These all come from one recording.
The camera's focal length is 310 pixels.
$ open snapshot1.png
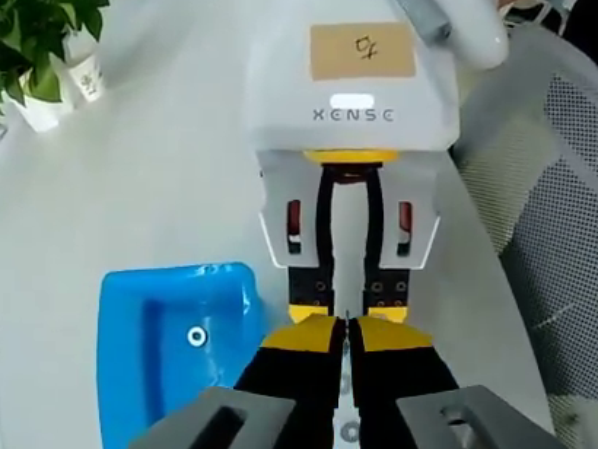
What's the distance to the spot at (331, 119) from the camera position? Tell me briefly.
Depth: 0.07 metres.
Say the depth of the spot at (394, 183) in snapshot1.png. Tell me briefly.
Looks like 0.13 metres.
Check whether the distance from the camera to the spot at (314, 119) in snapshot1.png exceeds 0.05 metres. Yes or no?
Yes.
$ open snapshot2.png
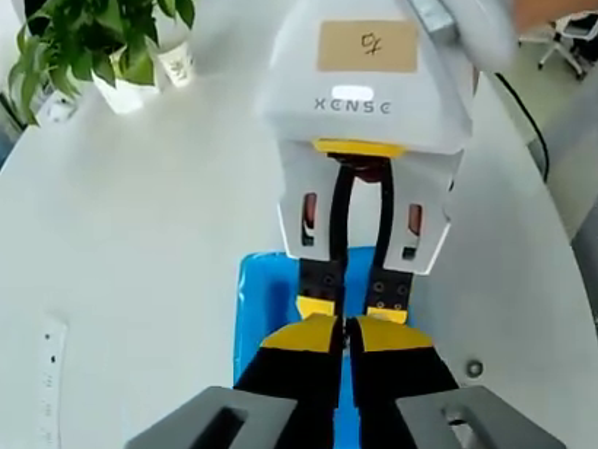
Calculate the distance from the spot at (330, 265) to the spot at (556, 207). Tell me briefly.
Roughly 0.31 metres.
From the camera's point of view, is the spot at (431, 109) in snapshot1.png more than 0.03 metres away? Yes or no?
Yes.
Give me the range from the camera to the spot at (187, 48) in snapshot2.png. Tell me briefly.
Its depth is about 0.45 metres.
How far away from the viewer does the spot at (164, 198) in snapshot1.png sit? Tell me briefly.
Approximately 0.30 metres.
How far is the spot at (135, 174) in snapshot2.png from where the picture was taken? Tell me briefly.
I'd say 0.40 metres.
